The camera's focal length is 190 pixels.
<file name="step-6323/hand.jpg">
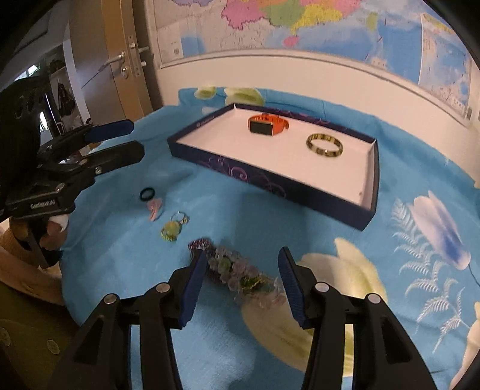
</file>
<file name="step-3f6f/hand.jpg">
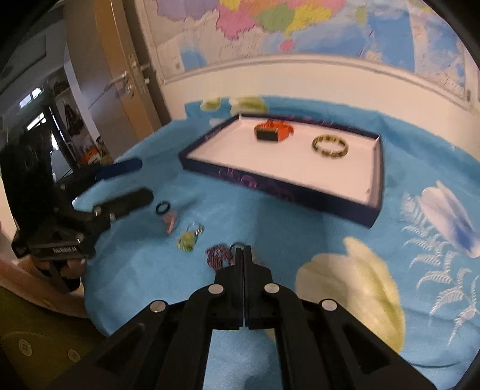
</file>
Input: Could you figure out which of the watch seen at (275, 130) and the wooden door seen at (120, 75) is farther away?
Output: the wooden door
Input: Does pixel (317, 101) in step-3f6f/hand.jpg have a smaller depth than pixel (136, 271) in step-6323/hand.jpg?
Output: no
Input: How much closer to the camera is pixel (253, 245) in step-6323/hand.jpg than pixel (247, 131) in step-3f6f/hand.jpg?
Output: 0.191 m
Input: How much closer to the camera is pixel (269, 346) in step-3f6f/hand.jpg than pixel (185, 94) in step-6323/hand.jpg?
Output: 0.394 m
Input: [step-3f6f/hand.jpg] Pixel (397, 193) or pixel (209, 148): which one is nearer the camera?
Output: pixel (397, 193)
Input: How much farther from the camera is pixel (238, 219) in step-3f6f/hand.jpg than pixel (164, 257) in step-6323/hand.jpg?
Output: 0.044 m
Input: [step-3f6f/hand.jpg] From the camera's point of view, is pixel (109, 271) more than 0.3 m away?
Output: no
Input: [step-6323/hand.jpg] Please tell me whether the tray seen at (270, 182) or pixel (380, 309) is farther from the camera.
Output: the tray seen at (270, 182)
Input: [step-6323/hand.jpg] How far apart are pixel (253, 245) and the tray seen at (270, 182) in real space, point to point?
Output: around 0.073 m
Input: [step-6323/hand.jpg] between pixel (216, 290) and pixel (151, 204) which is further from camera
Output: pixel (151, 204)
